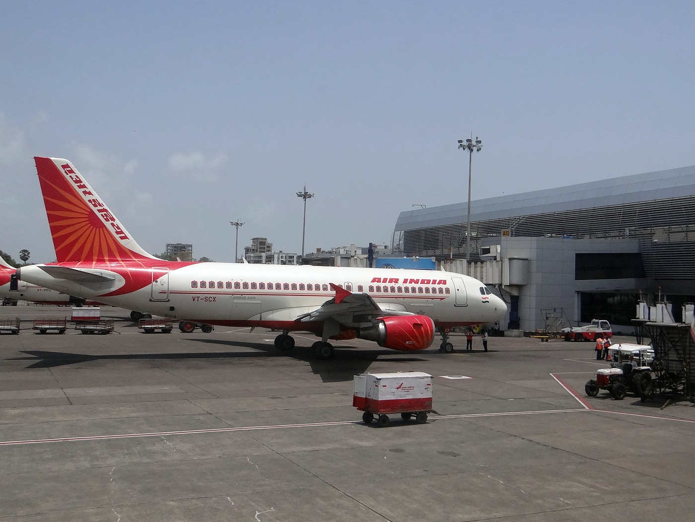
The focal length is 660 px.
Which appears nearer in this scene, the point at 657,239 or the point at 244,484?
the point at 244,484

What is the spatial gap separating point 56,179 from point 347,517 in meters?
23.5

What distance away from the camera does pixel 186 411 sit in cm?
1846

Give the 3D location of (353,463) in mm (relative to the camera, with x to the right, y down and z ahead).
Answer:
(117, 4113, 13400)

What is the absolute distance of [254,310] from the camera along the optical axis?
104ft

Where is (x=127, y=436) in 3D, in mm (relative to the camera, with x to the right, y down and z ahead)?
(-5096, 4065, 15244)

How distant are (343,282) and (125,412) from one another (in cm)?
1733

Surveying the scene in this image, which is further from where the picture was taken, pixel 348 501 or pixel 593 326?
pixel 593 326

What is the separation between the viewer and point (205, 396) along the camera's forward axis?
823 inches

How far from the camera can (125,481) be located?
11.7 metres

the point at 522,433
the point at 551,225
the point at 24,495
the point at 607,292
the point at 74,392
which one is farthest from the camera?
the point at 551,225

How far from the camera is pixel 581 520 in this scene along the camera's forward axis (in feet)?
33.9

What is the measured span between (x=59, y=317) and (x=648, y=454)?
5626cm

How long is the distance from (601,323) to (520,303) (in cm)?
709

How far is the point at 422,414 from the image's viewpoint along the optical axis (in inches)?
698

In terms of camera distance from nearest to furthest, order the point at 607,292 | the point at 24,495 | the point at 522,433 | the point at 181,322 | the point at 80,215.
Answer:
the point at 24,495, the point at 522,433, the point at 80,215, the point at 181,322, the point at 607,292

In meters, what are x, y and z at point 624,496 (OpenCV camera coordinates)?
(4.90, 4.17, 11.64)

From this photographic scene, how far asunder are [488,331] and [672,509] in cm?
4855

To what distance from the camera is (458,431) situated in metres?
16.8

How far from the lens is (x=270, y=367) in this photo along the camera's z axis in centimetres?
2846

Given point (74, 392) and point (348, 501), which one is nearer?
point (348, 501)

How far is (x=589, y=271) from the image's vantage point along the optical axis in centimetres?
6121

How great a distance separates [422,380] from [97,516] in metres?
9.67
